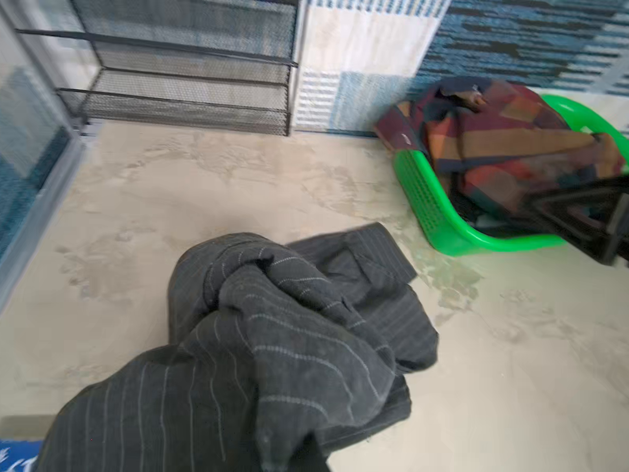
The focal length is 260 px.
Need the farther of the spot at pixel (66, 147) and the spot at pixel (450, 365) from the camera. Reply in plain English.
The spot at pixel (66, 147), I'd say.
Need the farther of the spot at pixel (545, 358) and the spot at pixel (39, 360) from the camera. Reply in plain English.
The spot at pixel (545, 358), I'd say.
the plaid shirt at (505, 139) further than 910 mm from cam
no
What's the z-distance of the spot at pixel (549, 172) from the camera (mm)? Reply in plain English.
I'd say 388 mm.
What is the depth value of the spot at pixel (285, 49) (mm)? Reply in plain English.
It's about 417 mm away.
